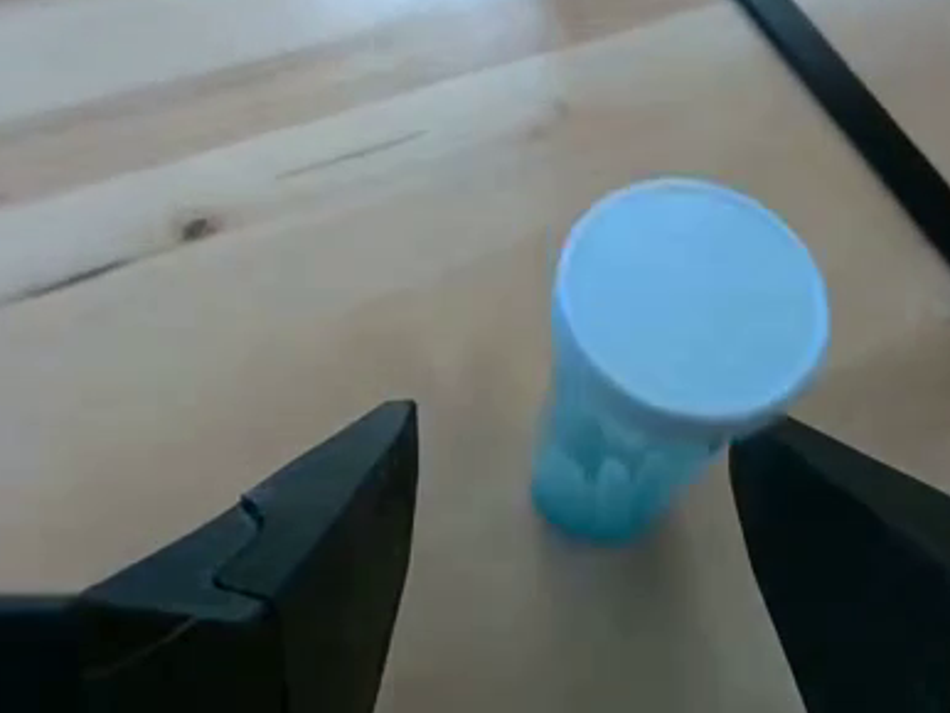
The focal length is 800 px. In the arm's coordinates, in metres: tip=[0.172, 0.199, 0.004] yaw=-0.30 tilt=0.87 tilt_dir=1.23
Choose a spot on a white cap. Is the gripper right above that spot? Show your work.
White cap: pixel (690, 311)
Where the gripper would land: (590, 443)
Offset right in the image ≈ 0.005 m
Offset up in the image ≈ 0.000 m
Image right, in the arm's axes = (cos(yaw), sin(yaw)) = (cos(-0.30), sin(-0.30)) = (0.955, -0.296)
Image up, in the arm's axes = (-sin(yaw), cos(yaw)) = (0.296, 0.955)
Move = offset right × image right + offset up × image up = 0.005 × (0.955, -0.296) + 0.000 × (0.296, 0.955) = (0.005, -0.001) m
Target = tip + move = (0.172, 0.199) + (0.005, -0.001) = (0.177, 0.198) m
Distance to move = √(0.005² + (-0.001)²) = 0.005 m
Lined up (within 0.02 m)? 0.005 < 0.02, so yes
